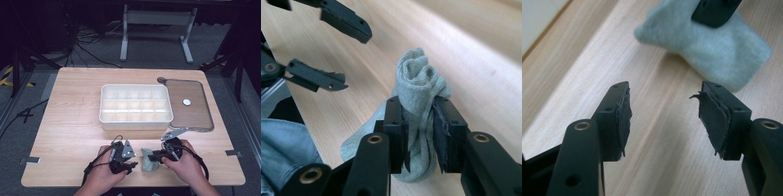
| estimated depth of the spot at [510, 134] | 11.5 cm |
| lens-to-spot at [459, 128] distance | 7.0 cm |
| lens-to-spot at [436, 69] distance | 15.3 cm |
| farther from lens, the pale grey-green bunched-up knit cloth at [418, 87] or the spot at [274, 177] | The spot at [274, 177] |
